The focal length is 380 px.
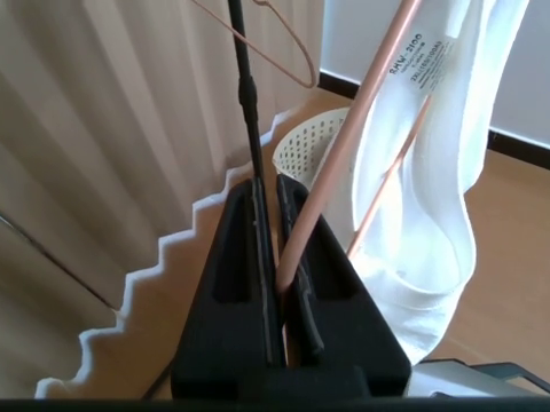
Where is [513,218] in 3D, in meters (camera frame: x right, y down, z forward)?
(0.850, 0.043, 1.408)

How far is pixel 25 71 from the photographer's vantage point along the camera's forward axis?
636mm

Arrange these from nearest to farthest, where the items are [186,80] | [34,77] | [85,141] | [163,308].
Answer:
[34,77]
[85,141]
[186,80]
[163,308]

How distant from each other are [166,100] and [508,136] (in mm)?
1289

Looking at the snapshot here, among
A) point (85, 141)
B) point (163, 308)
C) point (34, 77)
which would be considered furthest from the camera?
point (163, 308)

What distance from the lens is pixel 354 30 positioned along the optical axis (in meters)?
1.61

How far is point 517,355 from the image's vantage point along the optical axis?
44.72 inches

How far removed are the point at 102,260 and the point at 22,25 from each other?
0.69 m

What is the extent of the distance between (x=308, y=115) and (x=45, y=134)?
123.9 centimetres

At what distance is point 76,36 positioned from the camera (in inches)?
27.02

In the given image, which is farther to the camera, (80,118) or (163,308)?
(163,308)

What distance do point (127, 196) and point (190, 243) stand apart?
0.41 m

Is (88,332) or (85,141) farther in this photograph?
(88,332)

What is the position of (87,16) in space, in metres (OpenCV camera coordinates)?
(-0.363, -0.368, 0.686)

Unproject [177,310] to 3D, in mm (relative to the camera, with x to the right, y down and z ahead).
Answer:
(-336, 359, 1244)

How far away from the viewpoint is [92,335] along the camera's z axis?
1209mm

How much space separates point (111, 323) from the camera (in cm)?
121.7

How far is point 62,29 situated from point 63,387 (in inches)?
41.98

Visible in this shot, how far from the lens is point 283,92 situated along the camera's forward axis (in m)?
1.58

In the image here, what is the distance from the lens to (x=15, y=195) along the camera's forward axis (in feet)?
2.40

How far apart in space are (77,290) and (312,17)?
3.934 ft

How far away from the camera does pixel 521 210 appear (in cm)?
142.5

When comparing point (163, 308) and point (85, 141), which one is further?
point (163, 308)
